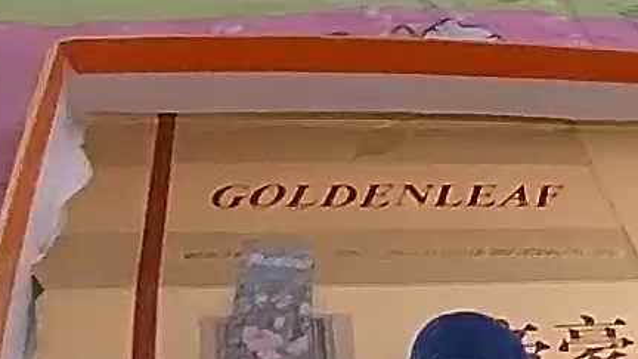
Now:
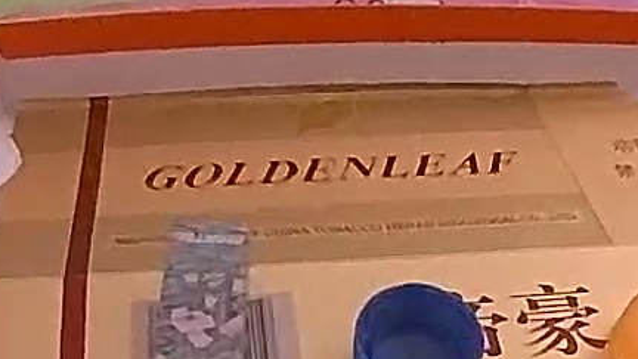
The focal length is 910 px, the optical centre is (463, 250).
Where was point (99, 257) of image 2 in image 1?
[169, 271]
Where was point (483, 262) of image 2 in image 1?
[529, 292]
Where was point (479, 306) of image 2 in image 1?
[524, 334]
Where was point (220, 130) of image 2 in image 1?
[283, 152]
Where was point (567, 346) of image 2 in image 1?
out of view
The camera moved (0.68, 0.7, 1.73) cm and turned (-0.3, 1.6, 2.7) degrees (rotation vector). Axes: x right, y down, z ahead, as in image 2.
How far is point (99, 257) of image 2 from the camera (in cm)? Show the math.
Same point in image 1: (169, 271)
Lens distortion: too large to triangulate
Estimated depth ≈ 22.8 cm
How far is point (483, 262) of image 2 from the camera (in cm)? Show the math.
Same point in image 1: (529, 292)
Lens distortion: small
With the camera's turn undone = (529, 292) rotated by (0.3, -1.6, -2.7) degrees = (505, 285)
Disparity in y = 285 − 262 = 23 px
Pixels from centre = 285 − 250 = 35 px
Depth = (focal length × move down − pixels from centre × move ahead) ÷ disparity = (910 × 0.7 − 35 × 1.73) ÷ 23 = (637 − 60.55) ÷ 23 = 576.45 ÷ 23 = 25.1 cm
